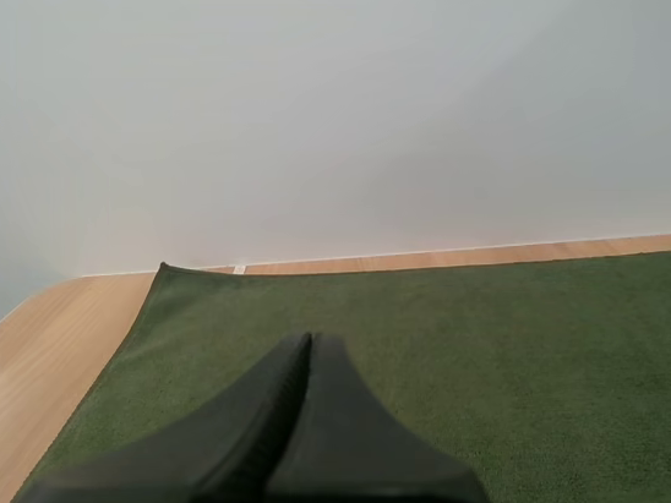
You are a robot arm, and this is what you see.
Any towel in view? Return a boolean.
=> True
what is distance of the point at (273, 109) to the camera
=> 43.3 centimeters
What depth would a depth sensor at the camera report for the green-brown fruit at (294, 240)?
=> Can't see any green-brown fruit
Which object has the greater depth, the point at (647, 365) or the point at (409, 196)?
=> The point at (409, 196)
